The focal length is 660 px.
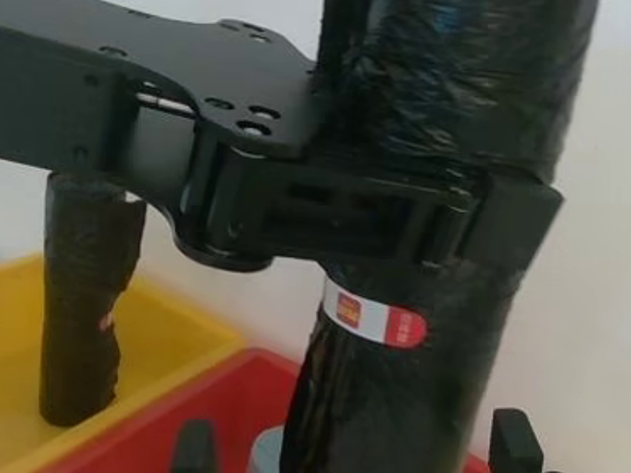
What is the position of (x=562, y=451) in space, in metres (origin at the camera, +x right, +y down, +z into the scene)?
(0.156, 0.135, 0.404)

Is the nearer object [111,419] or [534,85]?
[534,85]

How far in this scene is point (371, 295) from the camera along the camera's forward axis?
0.529 feet

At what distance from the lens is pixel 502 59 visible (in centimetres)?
13.9

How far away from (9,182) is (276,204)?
21.03 inches

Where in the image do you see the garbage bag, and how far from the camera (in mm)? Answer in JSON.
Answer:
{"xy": [473, 68], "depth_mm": 139}

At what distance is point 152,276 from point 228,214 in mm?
422

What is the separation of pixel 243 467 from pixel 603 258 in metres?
0.253

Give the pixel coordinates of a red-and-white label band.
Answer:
[376,322]

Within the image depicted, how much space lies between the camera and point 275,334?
0.488m

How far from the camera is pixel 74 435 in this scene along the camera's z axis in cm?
32.8

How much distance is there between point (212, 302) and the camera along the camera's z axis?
1.671ft

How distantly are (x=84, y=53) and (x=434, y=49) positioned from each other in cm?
7.1

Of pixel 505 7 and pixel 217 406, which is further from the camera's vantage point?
pixel 217 406

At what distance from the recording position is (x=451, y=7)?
136 mm

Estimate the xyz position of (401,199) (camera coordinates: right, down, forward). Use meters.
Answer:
(0.018, -0.008, 0.138)

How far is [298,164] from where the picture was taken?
0.127 metres

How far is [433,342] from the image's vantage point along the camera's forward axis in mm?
163

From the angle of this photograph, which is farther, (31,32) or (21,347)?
(21,347)
